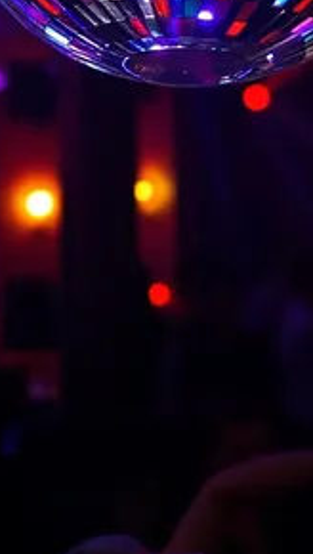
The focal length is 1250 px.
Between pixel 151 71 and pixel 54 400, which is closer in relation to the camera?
pixel 151 71

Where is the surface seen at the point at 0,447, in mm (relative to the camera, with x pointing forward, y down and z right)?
(3070, 404, -369)

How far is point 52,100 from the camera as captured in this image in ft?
14.3

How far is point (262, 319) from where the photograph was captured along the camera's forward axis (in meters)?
4.55

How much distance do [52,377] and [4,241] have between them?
2.77 feet

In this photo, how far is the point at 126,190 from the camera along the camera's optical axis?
3.66 m

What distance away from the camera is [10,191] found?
5423 millimetres

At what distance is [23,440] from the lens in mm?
3621

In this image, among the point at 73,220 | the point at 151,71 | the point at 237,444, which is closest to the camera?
the point at 151,71

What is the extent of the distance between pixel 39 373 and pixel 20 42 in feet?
4.07

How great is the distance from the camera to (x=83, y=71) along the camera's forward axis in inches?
148

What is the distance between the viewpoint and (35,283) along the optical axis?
168 inches

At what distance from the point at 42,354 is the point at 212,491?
7.92ft

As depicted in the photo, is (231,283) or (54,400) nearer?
(54,400)

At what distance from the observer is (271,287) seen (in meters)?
4.78

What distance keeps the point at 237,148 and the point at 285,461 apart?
463 centimetres

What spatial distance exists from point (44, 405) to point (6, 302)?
0.45 m

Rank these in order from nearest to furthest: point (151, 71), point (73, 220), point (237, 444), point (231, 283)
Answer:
point (151, 71) < point (237, 444) < point (73, 220) < point (231, 283)

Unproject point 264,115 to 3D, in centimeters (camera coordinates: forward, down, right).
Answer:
(737, -95, 64)

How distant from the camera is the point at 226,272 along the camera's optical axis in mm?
6652

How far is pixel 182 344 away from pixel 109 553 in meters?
2.22

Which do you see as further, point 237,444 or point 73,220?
point 73,220

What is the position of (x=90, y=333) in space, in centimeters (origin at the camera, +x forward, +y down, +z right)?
(358, 16, -18)
